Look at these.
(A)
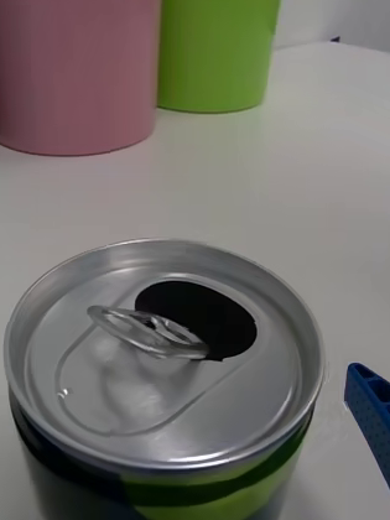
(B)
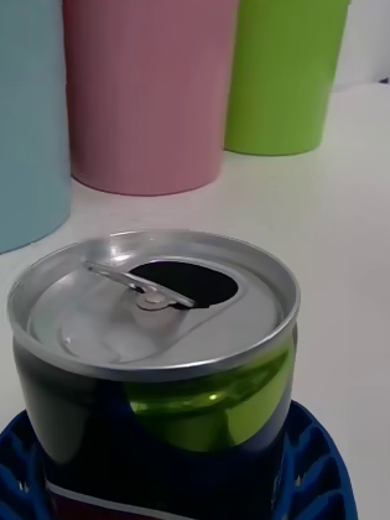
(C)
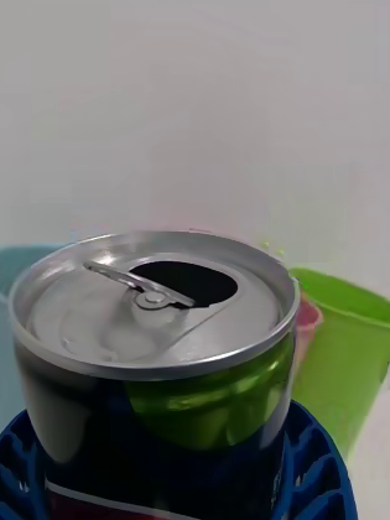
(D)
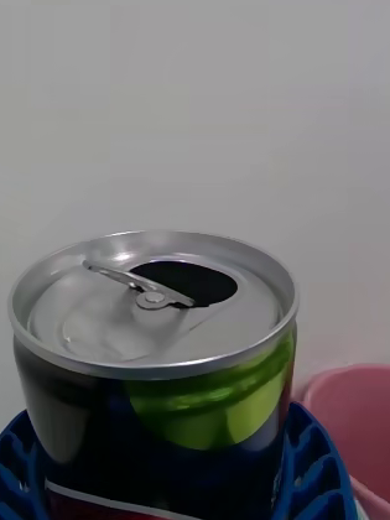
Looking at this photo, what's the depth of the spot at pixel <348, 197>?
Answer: ~318 millimetres
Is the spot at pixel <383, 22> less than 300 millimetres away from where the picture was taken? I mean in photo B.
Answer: no
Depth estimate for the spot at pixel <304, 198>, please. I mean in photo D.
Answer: ~302 millimetres
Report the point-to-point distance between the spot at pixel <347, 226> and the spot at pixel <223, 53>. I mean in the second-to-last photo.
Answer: ~307 millimetres
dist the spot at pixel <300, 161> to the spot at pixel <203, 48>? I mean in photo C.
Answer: ~185 millimetres
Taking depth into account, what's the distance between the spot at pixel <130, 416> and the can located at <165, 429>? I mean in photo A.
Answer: ~5 millimetres
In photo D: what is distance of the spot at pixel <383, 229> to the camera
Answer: ~342 millimetres
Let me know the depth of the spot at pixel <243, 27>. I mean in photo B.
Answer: ~443 millimetres
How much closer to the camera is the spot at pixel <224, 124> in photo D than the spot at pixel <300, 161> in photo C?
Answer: 310 millimetres
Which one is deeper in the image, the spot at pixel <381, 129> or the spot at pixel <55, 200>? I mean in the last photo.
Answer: the spot at pixel <381, 129>
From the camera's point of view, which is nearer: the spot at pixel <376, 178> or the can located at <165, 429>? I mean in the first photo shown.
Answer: the can located at <165, 429>
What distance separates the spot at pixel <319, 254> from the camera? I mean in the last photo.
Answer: ~324 millimetres
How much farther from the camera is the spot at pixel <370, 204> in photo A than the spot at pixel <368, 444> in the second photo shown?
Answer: 130 millimetres
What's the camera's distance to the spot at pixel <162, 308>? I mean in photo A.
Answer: ~90 millimetres
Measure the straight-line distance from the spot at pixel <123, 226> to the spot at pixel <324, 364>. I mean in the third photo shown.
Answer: ~258 millimetres
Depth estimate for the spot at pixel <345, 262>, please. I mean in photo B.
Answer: ~343 millimetres
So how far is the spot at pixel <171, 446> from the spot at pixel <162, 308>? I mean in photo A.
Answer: ~29 millimetres
